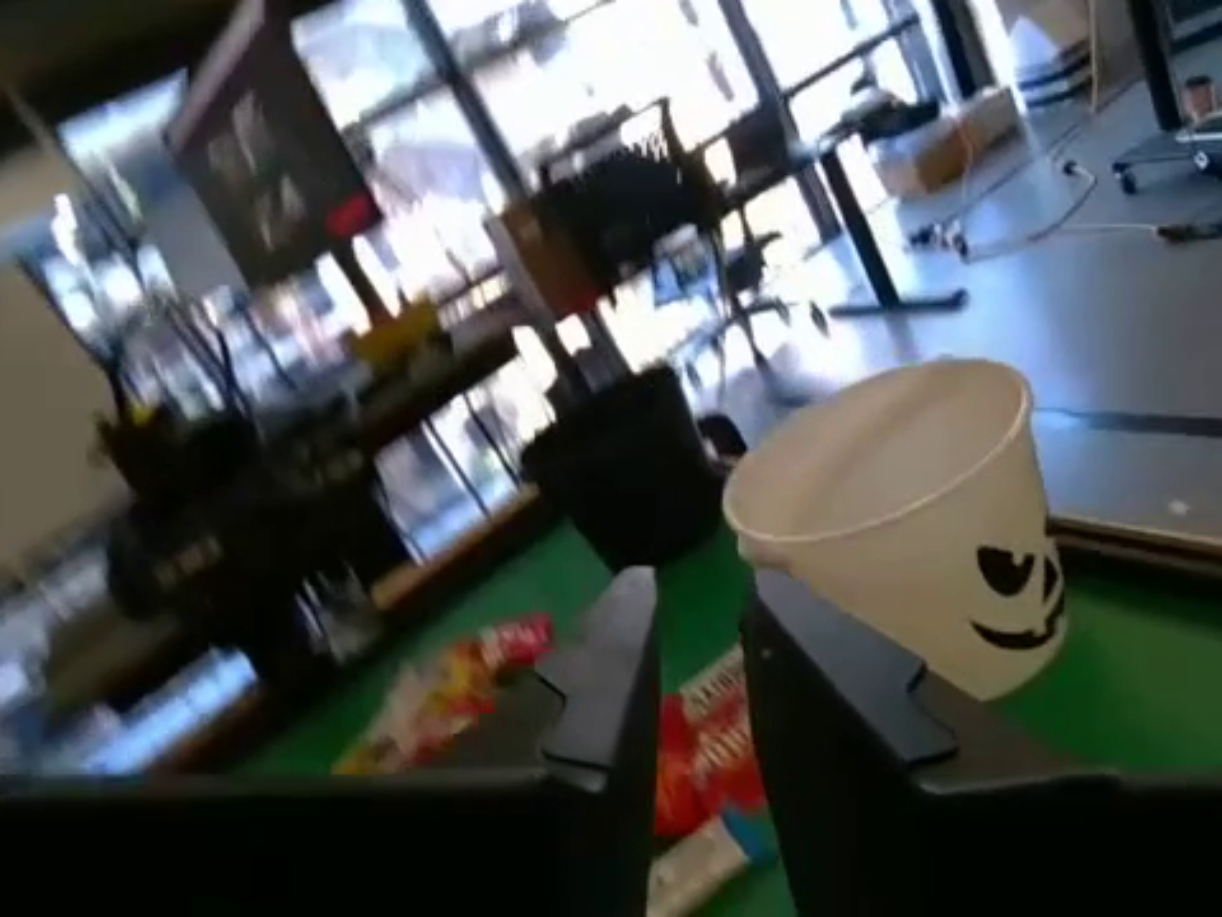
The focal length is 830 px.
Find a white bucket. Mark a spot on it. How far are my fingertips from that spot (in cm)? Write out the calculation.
Where the fingertips would meet: at (711, 603), depth ≈ 10.9 cm
White bucket: at (897, 447), depth ≈ 44.8 cm
Forward = object depth - fingertip depth = 44.8 - 10.9 = 33.9 cm
Right of the fingertips ≈ 13.3 cm
Down from the fingertips ≈ -2.7 cm
Straight-line distance = sqrt(forward^2 + right^2 + down^2) = sqrt(33.9^2 + 13.3^2 + (-2.7)^2) = 36.5 cm
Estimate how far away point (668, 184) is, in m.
2.678
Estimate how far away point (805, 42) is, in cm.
432.8
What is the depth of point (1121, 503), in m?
1.822
